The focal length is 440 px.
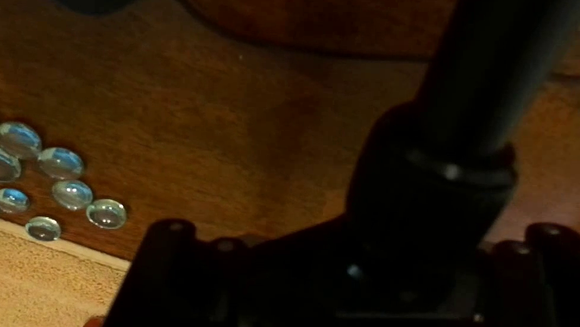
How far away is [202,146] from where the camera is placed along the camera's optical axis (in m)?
0.203

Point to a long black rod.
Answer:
(506, 44)

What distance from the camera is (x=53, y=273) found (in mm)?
267

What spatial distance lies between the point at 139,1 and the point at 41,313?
10.21 inches

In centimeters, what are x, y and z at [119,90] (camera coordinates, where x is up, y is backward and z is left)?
(3.0, -17.9, 7.2)

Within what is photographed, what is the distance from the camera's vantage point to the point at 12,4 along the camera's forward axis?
0.152m

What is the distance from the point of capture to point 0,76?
0.567 feet

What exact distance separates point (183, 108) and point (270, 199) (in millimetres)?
71

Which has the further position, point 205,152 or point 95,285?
point 95,285

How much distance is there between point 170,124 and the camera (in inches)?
7.59

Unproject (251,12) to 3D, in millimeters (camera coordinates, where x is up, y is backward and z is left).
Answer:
(54, -157, 14)

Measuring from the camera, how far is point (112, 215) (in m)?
0.233

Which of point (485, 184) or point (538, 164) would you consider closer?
point (485, 184)

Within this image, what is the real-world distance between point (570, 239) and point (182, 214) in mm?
178

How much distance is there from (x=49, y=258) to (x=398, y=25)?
23.5 centimetres

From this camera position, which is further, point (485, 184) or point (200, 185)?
point (200, 185)

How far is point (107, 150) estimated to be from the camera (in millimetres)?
203

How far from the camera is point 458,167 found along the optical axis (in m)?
0.083
